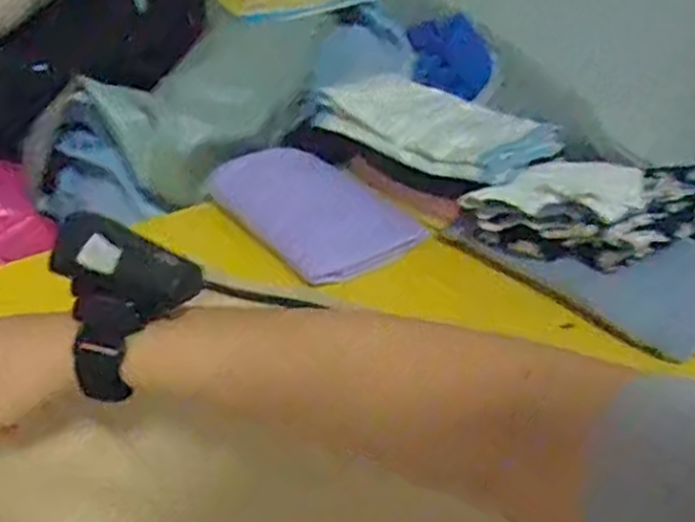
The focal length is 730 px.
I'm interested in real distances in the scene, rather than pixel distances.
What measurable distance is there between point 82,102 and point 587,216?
512mm

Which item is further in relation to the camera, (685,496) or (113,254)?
(113,254)

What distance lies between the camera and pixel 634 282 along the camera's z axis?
0.615m

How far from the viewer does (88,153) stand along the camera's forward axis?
0.798 metres

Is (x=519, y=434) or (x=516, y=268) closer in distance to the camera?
(x=519, y=434)

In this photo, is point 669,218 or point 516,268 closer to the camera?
point 669,218

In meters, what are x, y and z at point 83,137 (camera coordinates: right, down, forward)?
(-0.288, -0.135, 0.792)

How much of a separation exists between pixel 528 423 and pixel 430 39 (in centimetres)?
80.8

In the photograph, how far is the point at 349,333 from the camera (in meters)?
0.351

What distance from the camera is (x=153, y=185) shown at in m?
0.770

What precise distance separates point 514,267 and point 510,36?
607 millimetres

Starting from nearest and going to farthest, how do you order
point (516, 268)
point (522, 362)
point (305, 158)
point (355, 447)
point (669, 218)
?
point (522, 362)
point (355, 447)
point (669, 218)
point (516, 268)
point (305, 158)

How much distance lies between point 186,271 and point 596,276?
0.407m

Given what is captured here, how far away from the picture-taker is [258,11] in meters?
0.906

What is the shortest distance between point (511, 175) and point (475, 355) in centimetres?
35.3

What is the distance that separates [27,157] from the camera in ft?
2.736

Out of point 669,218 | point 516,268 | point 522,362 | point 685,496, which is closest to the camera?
point 685,496

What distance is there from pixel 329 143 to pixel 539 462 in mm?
517

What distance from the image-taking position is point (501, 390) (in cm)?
32.5

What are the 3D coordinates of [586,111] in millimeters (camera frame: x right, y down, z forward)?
(332, -207, 1008)

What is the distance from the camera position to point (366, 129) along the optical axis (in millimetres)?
729

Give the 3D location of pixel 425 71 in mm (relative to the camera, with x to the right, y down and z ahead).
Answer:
(115, -280, 1074)

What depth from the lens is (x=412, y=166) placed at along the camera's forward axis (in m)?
0.707
